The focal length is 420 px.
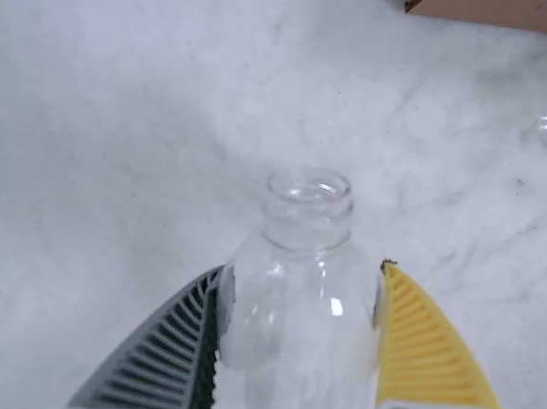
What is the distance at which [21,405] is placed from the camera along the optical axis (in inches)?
6.51

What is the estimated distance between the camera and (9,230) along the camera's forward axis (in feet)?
0.532

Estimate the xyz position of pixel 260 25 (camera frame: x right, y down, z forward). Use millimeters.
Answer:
(-5, -69, 164)

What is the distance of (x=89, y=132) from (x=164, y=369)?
107 mm

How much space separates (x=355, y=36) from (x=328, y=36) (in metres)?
0.011

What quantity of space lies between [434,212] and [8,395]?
183mm

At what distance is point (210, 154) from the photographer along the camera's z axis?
165mm

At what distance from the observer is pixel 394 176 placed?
170 millimetres

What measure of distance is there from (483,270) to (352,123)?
81 mm

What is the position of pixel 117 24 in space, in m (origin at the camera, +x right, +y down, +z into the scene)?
(-0.058, -0.067, 0.161)

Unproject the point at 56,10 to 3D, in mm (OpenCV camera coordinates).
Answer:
(-80, -72, 160)

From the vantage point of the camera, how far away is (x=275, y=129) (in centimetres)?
16.6

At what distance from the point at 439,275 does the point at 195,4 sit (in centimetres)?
14.3

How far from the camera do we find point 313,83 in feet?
0.546

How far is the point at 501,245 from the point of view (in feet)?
0.569

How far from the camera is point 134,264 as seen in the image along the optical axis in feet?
0.543

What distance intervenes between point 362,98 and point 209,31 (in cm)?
6.4

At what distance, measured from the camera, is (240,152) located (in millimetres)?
166
